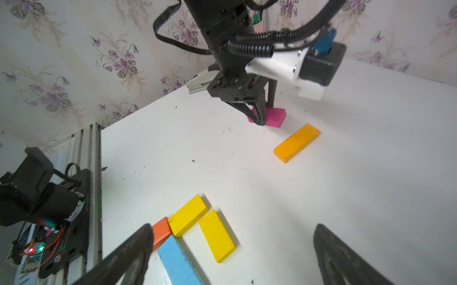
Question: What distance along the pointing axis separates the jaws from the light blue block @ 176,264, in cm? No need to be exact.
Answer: Roughly 6 cm ahead of the tips.

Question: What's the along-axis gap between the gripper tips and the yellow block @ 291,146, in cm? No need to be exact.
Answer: 20 cm in the pointing direction.

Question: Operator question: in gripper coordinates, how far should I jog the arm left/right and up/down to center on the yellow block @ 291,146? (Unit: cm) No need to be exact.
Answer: Aligning the claw with the yellow block @ 291,146 in gripper coordinates takes 11 cm to the right and 5 cm down.

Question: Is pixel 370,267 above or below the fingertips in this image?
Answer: Pixel 370,267 appears below the fingertips in the image.

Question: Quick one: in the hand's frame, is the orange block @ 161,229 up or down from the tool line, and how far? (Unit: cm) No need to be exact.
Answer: The up/down move of the end effector in its own frame that lines it up with the orange block @ 161,229 is 14 cm down.

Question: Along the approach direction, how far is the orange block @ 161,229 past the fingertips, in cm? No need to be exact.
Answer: Approximately 10 cm.

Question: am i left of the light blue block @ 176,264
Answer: No

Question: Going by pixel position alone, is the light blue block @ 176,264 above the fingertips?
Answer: No.

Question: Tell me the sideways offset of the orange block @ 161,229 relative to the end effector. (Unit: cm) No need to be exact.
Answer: It's 11 cm to the left.

